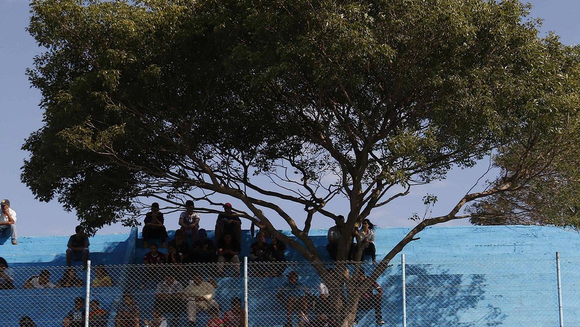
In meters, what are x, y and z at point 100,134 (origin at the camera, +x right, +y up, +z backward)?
(-3.20, 0.49, -13.36)

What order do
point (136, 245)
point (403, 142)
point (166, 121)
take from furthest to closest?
point (136, 245)
point (166, 121)
point (403, 142)

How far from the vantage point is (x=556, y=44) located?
14.3m

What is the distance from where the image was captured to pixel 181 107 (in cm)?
1439

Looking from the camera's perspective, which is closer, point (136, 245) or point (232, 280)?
point (232, 280)

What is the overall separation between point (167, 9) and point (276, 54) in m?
2.45

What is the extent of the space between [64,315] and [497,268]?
28.7ft

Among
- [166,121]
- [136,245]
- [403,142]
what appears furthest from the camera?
[136,245]

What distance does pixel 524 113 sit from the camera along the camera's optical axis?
41.6 ft

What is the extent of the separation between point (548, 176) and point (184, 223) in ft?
27.4

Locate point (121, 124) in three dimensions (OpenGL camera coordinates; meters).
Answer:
(-2.98, 0.69, -13.99)

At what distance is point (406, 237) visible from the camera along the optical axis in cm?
1454

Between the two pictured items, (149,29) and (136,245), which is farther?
(136,245)

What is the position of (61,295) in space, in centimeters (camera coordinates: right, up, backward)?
(-414, -239, -1435)

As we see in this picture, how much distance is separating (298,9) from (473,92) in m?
3.12

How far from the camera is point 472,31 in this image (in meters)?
12.2

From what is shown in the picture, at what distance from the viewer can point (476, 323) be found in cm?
1545

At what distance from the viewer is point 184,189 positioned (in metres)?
15.7

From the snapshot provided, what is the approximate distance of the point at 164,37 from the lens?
13665 mm

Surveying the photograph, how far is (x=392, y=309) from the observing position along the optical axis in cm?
1483

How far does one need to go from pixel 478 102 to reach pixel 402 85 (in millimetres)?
1304

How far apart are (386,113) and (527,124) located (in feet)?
7.96

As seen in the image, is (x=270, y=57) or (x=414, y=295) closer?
(x=270, y=57)
